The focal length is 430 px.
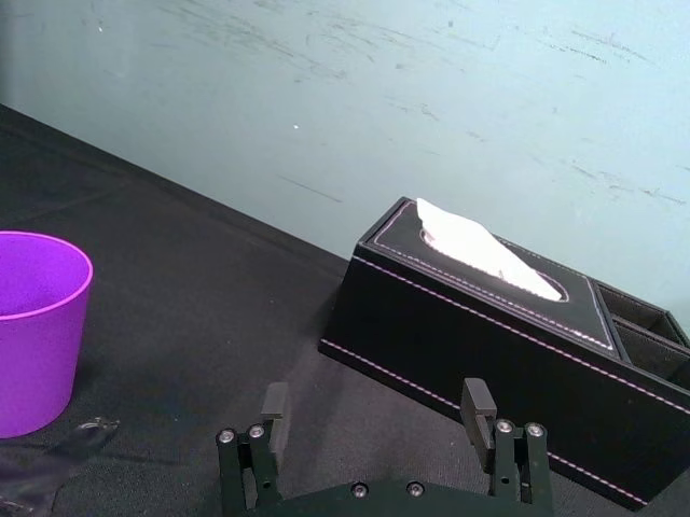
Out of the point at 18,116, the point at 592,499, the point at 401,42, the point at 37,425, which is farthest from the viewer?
the point at 401,42

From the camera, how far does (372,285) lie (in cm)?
27.7

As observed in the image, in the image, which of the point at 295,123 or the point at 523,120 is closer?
the point at 523,120

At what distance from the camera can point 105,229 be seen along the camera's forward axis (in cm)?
36.2

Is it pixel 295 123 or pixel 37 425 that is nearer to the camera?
pixel 37 425

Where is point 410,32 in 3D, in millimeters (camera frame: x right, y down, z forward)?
(83, -317, 574)

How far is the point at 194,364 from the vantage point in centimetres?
26.9

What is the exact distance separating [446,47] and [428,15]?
48 mm

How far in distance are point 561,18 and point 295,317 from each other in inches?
19.14

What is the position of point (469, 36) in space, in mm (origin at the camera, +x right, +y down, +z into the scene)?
(157, -300, 551)

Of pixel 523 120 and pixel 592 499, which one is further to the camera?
pixel 523 120

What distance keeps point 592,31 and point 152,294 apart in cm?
56.6

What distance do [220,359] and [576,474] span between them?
0.247 meters

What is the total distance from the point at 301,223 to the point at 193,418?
528 millimetres

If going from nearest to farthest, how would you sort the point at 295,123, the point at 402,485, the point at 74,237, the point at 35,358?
the point at 402,485, the point at 35,358, the point at 74,237, the point at 295,123

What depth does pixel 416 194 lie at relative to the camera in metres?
0.651

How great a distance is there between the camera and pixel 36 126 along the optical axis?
489mm

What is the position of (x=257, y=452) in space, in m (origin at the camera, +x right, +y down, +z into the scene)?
(-0.032, 0.066, 0.148)

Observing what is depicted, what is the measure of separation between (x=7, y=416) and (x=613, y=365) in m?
0.310

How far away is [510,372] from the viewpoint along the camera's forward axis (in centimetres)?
26.6

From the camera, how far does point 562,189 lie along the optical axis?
57.8cm

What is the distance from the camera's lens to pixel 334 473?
0.236m

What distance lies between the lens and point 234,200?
0.771m
